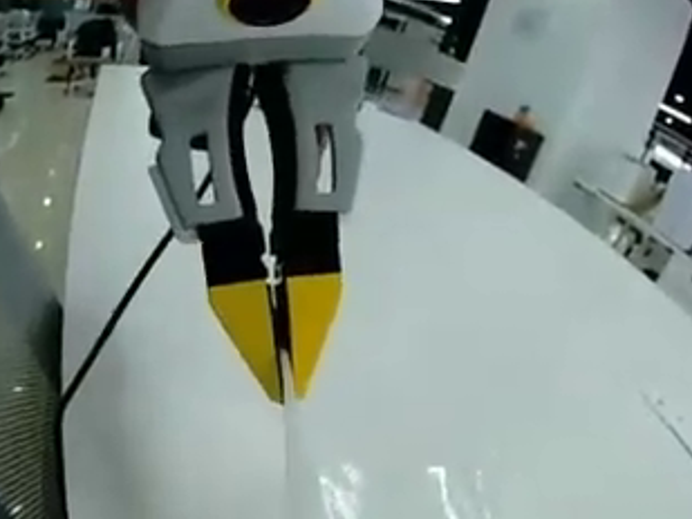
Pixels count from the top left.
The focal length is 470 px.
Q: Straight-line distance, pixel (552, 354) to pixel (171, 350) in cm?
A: roughly 40 cm
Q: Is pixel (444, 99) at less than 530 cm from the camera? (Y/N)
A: Y
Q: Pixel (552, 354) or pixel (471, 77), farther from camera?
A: Pixel (471, 77), it's more distant.
